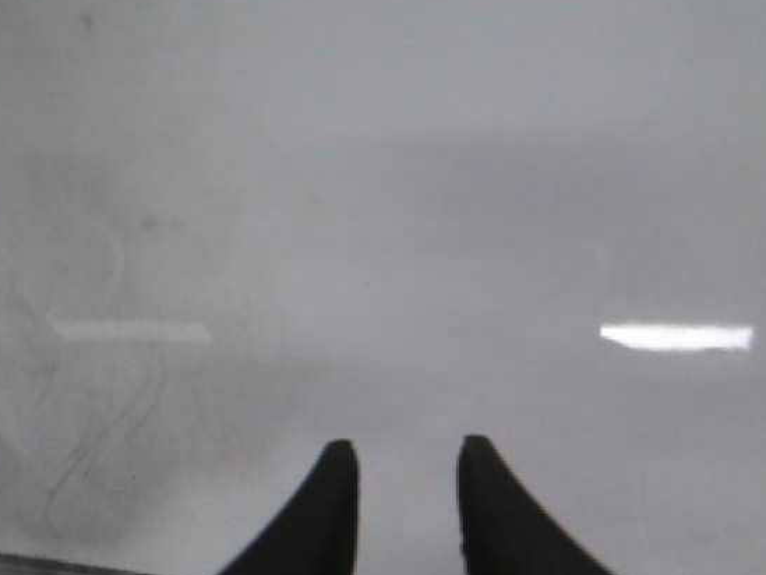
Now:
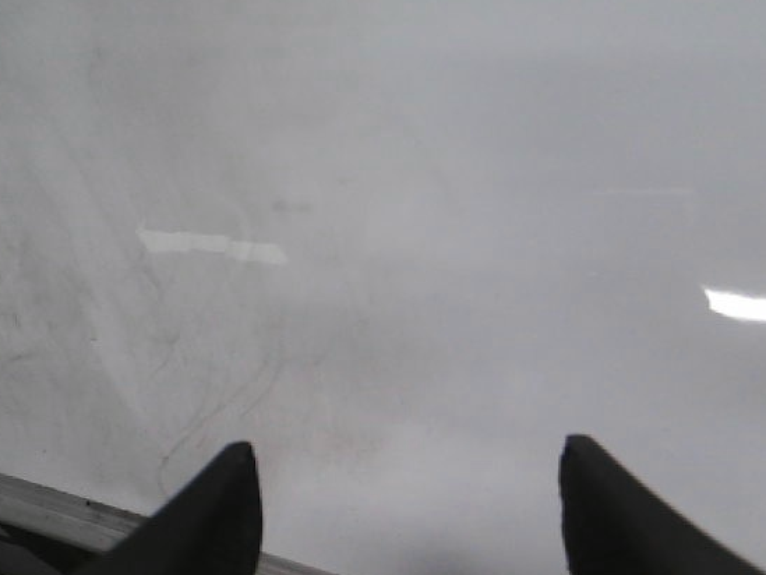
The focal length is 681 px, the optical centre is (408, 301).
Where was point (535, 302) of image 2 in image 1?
[398, 287]
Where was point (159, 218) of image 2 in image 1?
[29, 249]
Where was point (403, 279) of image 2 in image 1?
[276, 281]
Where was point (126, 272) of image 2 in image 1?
out of view
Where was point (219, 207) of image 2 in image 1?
[89, 231]
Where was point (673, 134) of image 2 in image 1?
[498, 123]
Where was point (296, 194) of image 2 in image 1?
[165, 211]
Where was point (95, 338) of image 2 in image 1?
out of view
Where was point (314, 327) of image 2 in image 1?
[194, 338]
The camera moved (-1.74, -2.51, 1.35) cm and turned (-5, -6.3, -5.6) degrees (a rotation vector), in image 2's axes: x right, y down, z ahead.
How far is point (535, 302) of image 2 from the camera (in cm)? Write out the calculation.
Match in image 1: (398, 287)
Lens distortion: small
With the camera's turn undone = (398, 287) rotated by (5, 6.3, 5.6) degrees = (478, 230)
Shift in y = 230 - 302 = -72 px
Pixels from centre = 230 - 301 = -71 px
Depth = (focal length * move down - pixels from centre * move ahead) / shift = (681 * (-2.51) - (-71) * 1.35) / (-72) = (-1709.31 - (-95.85)) / (-72) = -1613.46 / (-72) = 22.4 cm
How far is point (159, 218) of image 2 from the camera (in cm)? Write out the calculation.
Match in image 1: (29, 249)
Lens distortion: small
With the camera's turn undone = (29, 249) rotated by (5, 6.3, 5.6) degrees = (127, 161)
Shift in y = 161 - 218 = -57 px
Pixels from centre = 161 - 301 = -140 px
Depth = (focal length * move down - pixels from centre * move ahead) / shift = (681 * (-2.51) - (-140) * 1.35) / (-57) = (-1709.31 - (-189)) / (-57) = -1520.31 / (-57) = 26.7 cm
